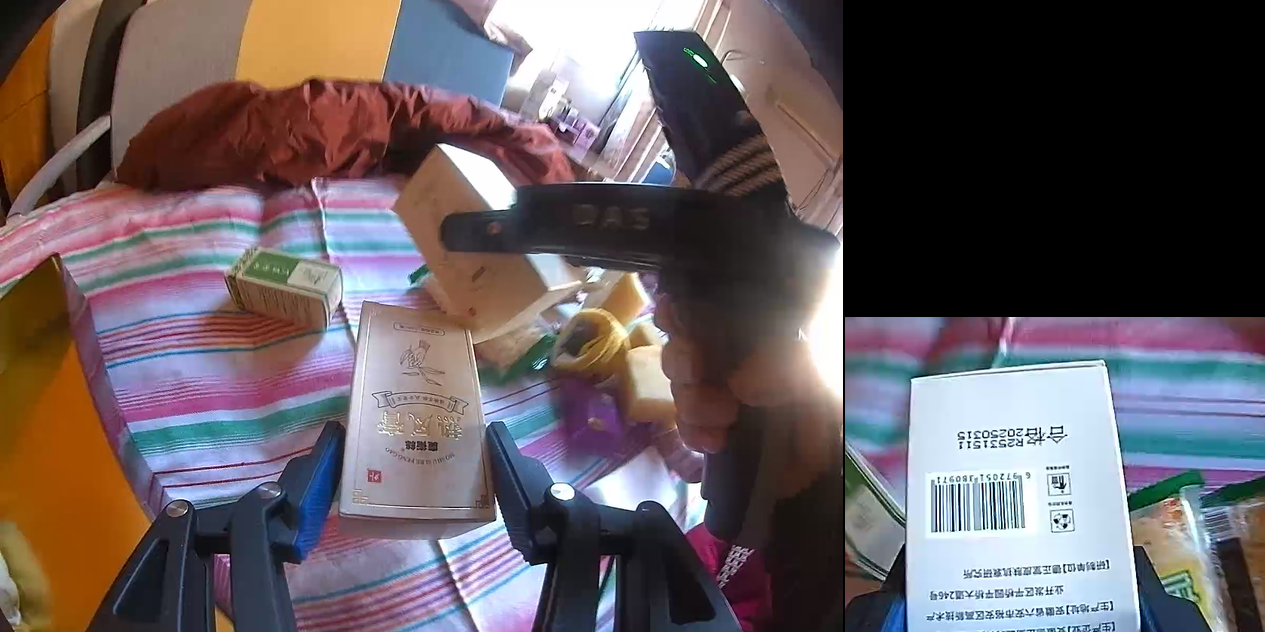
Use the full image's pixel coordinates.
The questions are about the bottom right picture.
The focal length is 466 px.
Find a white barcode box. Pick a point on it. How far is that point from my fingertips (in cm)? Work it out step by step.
Where the fingertips would meet: pixel (1026, 562), depth: about 12.9 cm
White barcode box: pixel (1016, 562), depth: about 9.4 cm
Forward = object depth - fingertip depth = 9.4 - 12.9 = -3.5 cm
Right of the fingertips: about -0.2 cm
Down from the fingertips: about -1.0 cm
Total distance = sqrt(forward^2 + right^2 + down^2) = sqrt((-3.5)^2 + (-0.2)^2 + (-1.0)^2) = 3.6 cm
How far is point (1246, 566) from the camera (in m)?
0.157
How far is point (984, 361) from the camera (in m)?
0.258
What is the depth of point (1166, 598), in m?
0.091
